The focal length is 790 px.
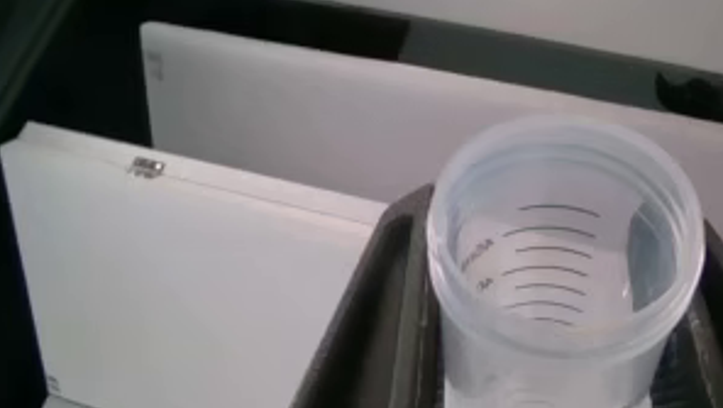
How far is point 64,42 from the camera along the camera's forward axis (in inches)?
102.19

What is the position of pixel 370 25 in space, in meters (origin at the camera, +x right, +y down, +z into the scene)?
(0.023, -0.351, 1.596)

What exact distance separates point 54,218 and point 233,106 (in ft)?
0.945

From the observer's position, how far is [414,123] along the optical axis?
1094mm

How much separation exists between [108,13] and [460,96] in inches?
76.48

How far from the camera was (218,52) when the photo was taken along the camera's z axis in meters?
1.153

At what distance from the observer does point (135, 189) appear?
982 millimetres

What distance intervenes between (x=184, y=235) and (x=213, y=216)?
6.2cm

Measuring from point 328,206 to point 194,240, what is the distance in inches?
7.49

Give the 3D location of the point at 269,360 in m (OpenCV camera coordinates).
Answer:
(-0.118, 0.209, 1.066)

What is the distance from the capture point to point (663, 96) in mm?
1413

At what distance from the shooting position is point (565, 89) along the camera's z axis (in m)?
1.478

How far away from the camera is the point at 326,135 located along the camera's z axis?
45.48 inches

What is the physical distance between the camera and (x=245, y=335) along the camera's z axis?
1.059m

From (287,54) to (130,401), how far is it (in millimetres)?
590

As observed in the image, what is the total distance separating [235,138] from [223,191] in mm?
292

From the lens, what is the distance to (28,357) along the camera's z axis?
2.499m

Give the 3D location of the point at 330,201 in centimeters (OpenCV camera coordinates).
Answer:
(-3.1, -0.2, 91.4)
